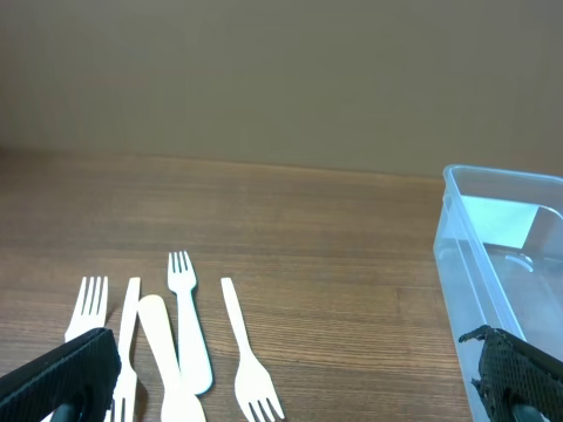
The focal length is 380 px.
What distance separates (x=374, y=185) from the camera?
0.575 m

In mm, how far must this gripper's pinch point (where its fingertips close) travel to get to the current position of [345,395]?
205

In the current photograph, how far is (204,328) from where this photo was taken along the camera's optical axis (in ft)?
1.049

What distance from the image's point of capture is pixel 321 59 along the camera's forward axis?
0.537 meters

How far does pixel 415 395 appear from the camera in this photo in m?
0.271

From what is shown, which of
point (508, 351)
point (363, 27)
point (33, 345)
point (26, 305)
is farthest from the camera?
point (363, 27)

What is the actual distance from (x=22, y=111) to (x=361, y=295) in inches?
23.85

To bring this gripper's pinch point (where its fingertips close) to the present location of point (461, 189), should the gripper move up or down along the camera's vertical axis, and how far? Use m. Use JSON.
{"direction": "up", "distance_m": 0.058}

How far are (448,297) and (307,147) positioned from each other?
334mm

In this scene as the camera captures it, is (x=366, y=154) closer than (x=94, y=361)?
No

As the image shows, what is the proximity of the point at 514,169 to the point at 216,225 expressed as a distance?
0.475 metres

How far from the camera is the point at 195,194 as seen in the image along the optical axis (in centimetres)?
52.9

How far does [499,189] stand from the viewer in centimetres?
39.6

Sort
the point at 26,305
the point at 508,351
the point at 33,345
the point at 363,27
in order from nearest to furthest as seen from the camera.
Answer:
1. the point at 508,351
2. the point at 33,345
3. the point at 26,305
4. the point at 363,27

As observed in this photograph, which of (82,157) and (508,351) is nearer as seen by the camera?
(508,351)

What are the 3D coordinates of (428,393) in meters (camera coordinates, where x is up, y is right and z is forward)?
(-0.134, 0.108, 0.272)

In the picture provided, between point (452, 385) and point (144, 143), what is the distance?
0.554m

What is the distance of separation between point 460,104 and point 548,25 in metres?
0.142

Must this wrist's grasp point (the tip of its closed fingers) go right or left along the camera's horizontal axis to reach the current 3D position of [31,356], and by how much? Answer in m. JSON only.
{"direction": "left", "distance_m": 0.191}

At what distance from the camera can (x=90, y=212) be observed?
0.476 m

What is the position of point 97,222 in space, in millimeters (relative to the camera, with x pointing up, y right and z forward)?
(-13, -215, 458)

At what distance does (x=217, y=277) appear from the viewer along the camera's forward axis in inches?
14.93

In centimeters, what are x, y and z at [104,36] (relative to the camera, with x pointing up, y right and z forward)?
(24.9, -25.2, 55.4)

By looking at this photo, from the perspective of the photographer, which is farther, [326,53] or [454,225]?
[326,53]

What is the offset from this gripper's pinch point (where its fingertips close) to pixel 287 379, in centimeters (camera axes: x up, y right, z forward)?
(-9.1, 0.1, 18.6)

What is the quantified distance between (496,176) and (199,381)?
1.139ft

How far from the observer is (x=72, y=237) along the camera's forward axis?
430 millimetres
